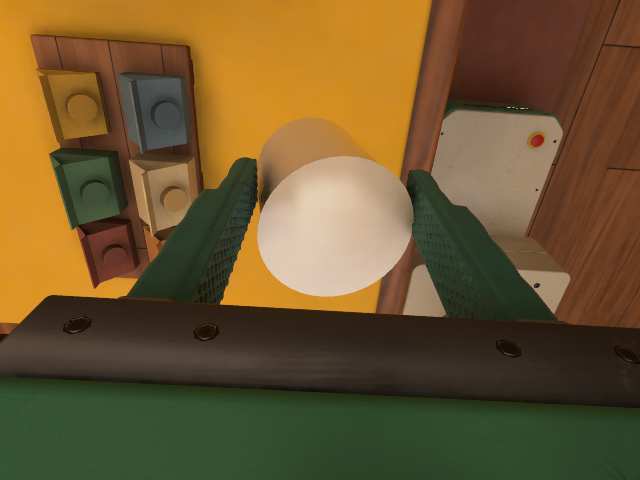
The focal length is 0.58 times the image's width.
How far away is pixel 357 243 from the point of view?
187mm

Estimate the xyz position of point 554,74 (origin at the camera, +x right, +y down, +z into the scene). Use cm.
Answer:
(71.5, -50.5, 116.3)

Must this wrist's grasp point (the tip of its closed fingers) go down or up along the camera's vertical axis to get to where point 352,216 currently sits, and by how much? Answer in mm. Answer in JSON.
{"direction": "down", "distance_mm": 19}

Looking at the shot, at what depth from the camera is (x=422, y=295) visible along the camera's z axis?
107.3cm

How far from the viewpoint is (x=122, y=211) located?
21.54 inches

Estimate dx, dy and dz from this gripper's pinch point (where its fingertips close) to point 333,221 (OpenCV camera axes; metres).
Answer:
(0.000, 0.021, -0.028)

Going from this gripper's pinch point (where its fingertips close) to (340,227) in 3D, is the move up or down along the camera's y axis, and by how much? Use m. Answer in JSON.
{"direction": "down", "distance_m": 0.024}

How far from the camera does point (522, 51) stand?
1132mm

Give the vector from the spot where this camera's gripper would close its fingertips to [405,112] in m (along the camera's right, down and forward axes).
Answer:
(0.104, -0.135, 0.288)

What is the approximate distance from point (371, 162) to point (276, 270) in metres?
0.07

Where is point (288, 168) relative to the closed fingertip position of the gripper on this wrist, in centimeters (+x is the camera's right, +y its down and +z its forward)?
(-2.1, -0.3, -3.0)

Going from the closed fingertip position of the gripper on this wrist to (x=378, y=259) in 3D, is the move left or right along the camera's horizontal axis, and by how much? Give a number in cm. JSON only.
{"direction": "right", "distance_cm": 2.4}

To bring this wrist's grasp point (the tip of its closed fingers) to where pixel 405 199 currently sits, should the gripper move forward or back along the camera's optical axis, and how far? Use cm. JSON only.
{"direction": "back", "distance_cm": 2.7}

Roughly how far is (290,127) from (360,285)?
102 millimetres

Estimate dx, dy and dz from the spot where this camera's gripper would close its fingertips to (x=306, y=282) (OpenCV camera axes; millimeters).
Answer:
(-13, 51, -12)

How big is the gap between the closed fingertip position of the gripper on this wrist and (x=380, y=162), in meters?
0.34

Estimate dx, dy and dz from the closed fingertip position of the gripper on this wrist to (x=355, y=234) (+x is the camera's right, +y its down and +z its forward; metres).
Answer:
(0.011, 0.027, -0.022)

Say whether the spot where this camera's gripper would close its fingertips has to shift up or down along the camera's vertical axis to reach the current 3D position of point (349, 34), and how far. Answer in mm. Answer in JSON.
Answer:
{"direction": "up", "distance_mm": 213}

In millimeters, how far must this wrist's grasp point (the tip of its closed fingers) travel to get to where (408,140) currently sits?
364

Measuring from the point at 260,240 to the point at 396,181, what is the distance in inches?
2.68
